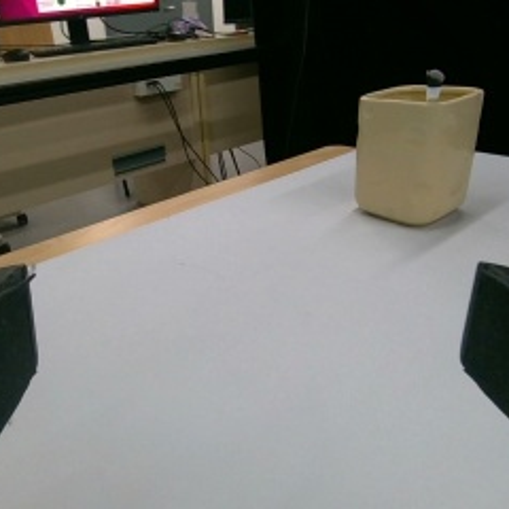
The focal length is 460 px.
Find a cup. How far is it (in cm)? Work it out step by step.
Position in the image: (416, 136)
Edges: (356, 152), (471, 158)
Apparent span = √((471 - 356)² + (158 - 152)²) = 115 px
True span ≈ 9.6 cm
Depth = focal length · true span / apparent span = 460 · 9.6 / 115 = 38.4 cm
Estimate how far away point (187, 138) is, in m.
1.691
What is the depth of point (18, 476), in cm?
21.7
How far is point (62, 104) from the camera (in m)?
1.389
